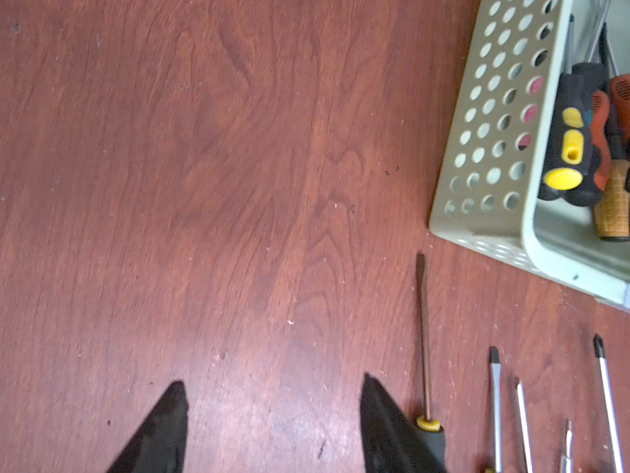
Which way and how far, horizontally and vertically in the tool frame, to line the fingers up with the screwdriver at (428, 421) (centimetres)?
right 9.5 and down 13.4
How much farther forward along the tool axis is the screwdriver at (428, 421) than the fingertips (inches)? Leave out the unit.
2.9
